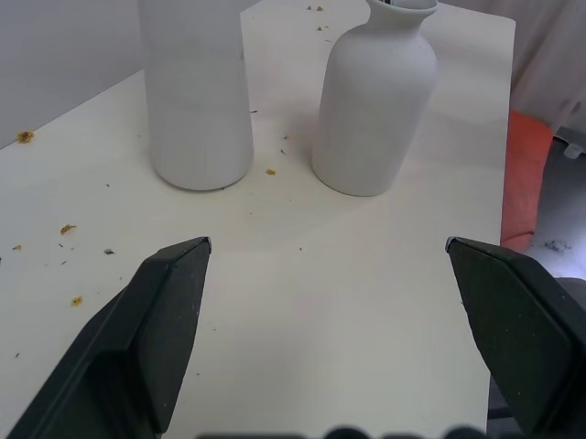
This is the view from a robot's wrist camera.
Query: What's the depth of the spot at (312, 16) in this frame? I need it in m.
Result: 0.533 m
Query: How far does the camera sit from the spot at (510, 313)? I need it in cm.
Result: 7.4 cm
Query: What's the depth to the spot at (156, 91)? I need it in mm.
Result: 222 mm
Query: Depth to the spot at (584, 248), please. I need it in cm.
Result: 134.0 cm
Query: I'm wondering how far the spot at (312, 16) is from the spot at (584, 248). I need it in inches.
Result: 55.2 in
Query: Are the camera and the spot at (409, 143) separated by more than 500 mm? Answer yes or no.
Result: no
